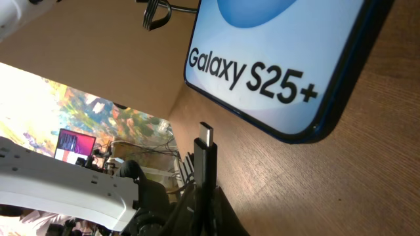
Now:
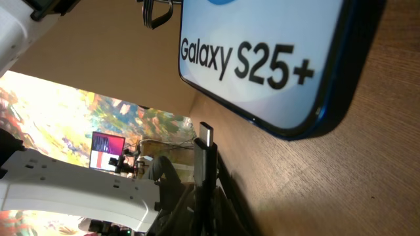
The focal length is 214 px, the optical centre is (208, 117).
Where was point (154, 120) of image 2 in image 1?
[129, 122]
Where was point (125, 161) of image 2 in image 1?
[94, 162]
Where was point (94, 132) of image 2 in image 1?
[61, 129]
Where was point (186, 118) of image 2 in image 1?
[163, 122]
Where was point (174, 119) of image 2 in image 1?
[149, 122]
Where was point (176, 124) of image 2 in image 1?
[151, 127]
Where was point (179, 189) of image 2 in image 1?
[158, 188]
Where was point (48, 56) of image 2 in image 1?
[23, 43]
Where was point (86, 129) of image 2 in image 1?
[52, 125]
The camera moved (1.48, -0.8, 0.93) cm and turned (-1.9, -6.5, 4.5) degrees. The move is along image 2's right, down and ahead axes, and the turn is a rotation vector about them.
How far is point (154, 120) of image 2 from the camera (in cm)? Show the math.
In image 1: (129, 122)
Lens distortion: small
Corrected for the turn = (129, 122) rotated by (1.9, 6.5, -4.5) degrees = (156, 120)
Disparity in x = 156 - 154 = 2 px, too small to triangulate
Estimated depth: about 284.3 cm
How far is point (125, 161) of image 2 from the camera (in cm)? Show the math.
In image 1: (94, 162)
Lens distortion: small
Corrected for the turn = (94, 162) rotated by (1.9, 6.5, -4.5) degrees = (127, 160)
Disparity in x = 127 - 125 = 2 px, too small to triangulate
Estimated depth: about 230.6 cm
